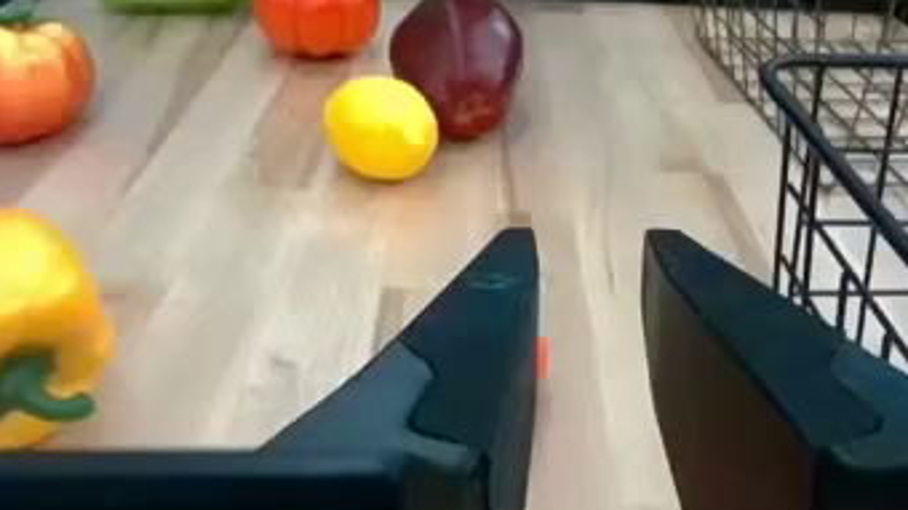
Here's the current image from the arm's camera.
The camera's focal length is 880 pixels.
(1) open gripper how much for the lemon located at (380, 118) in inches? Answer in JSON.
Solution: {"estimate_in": 2.1}
